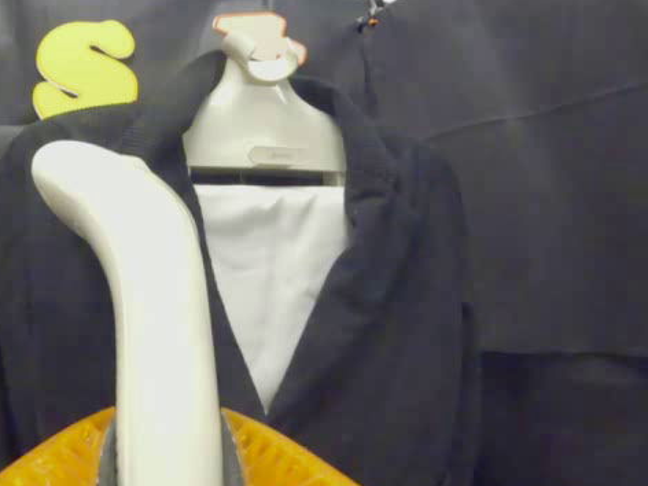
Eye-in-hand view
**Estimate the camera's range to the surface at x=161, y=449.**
9.5 cm.

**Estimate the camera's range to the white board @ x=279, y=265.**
31.4 cm.

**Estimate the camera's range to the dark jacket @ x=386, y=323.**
32.9 cm.

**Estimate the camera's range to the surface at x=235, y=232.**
30.4 cm.

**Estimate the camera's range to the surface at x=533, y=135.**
57.9 cm.

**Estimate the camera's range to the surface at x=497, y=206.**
63.5 cm.

